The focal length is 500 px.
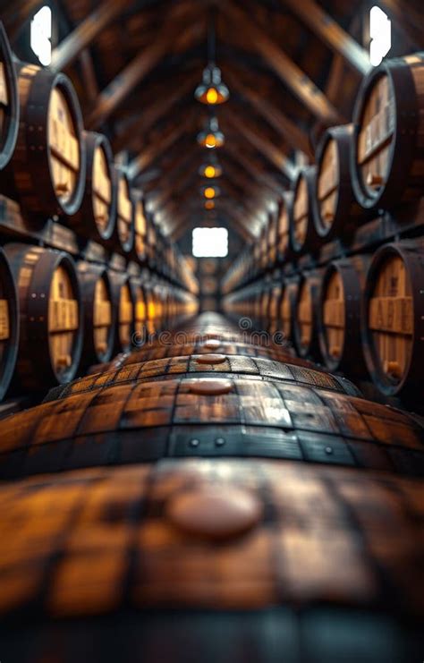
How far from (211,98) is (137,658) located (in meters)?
7.71

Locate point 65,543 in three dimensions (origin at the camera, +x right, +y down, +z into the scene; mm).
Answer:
(-294, 426, 1006)

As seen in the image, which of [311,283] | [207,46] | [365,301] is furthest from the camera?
[207,46]

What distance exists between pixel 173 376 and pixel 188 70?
38.4 ft

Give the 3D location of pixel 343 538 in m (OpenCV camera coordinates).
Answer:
(0.26, 0.41, 1.00)

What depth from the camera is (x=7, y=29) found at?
4.97m

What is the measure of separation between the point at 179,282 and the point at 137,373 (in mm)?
15353

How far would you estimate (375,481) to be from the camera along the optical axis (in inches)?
51.0

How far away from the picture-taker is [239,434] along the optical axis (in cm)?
165

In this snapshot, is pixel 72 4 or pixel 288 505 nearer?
pixel 288 505

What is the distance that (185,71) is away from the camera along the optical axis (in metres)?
12.2

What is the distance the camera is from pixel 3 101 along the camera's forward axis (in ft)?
9.77

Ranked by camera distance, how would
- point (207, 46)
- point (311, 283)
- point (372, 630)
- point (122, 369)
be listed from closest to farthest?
1. point (372, 630)
2. point (122, 369)
3. point (311, 283)
4. point (207, 46)

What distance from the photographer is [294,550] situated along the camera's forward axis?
952 mm

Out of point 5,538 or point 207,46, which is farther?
point 207,46

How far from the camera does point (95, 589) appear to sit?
88 cm

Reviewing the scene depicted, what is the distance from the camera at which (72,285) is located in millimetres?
4375

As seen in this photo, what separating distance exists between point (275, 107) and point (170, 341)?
9.57 metres

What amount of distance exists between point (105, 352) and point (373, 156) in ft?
10.9

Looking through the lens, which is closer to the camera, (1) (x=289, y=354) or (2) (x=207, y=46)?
(1) (x=289, y=354)

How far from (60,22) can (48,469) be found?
27.4 ft

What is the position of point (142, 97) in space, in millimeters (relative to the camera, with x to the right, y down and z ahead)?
(-1660, -5614, 12000)

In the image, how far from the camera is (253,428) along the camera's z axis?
1693mm
